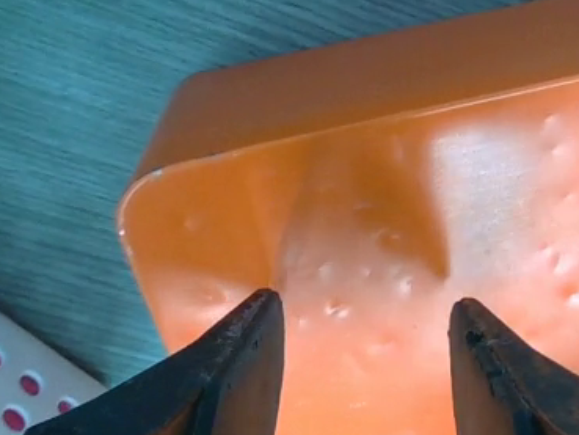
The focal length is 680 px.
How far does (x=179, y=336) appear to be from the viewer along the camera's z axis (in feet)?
0.508

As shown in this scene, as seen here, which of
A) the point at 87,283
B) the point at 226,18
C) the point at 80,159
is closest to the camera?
the point at 226,18

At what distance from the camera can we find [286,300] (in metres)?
0.151

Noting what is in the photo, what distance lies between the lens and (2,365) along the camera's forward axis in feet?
0.714

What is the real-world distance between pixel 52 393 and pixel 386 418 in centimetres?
11.6

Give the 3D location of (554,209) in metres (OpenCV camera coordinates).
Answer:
(0.058, -0.002, 0.141)

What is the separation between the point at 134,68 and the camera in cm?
19.9

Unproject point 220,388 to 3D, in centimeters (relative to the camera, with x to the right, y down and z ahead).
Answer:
(-0.9, 2.3, 9.4)

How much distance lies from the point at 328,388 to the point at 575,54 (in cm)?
9.5

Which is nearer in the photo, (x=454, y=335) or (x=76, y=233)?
(x=454, y=335)

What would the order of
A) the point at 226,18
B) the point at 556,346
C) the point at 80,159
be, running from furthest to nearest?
the point at 80,159 → the point at 226,18 → the point at 556,346

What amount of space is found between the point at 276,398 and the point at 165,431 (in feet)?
0.225

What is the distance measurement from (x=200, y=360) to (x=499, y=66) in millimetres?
90

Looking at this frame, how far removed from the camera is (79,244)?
22.6cm

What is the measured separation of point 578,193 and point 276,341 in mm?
71

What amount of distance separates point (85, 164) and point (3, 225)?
0.113 ft

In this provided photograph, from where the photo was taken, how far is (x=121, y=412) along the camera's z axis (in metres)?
0.086

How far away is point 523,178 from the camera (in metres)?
0.138

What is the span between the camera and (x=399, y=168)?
137 mm

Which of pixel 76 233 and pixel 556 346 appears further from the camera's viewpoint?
pixel 76 233

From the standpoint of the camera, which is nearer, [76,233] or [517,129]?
[517,129]

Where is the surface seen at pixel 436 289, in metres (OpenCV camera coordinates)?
(0.033, 0.016, 0.150)

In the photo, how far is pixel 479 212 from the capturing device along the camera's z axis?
0.141 m
